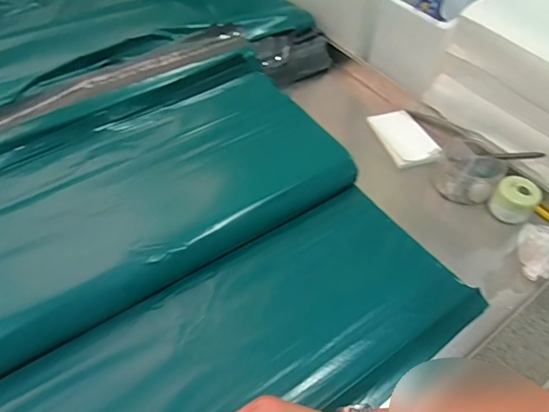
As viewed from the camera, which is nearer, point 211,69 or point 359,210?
point 359,210

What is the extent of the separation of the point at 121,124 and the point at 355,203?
401mm

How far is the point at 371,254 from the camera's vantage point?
0.658 meters

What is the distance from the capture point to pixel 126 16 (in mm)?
944

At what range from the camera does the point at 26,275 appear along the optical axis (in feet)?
1.873

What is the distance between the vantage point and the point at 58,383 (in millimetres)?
538

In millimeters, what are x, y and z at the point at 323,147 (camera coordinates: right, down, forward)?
(79, -95, 733)

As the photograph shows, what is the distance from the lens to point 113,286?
57.8cm

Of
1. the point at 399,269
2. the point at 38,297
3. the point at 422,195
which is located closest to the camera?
the point at 38,297

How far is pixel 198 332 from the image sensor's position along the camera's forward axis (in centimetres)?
56.9

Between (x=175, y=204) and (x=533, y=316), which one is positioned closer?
(x=175, y=204)

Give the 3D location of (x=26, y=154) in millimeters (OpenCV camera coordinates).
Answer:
(-380, -79, 691)

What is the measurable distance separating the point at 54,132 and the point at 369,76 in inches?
23.07

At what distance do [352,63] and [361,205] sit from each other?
355 millimetres

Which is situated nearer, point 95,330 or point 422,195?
point 95,330

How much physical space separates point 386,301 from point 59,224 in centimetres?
45.6

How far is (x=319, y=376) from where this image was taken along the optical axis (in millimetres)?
550

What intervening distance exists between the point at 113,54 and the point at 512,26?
642 mm

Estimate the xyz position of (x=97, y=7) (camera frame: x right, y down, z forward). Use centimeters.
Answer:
(-36.9, -41.4, 94.8)

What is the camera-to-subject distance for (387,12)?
82.4 centimetres

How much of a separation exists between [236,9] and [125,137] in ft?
1.414

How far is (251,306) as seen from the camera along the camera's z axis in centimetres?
60.4

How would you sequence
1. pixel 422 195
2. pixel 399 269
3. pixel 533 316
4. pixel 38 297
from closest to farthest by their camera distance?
pixel 38 297 → pixel 399 269 → pixel 422 195 → pixel 533 316
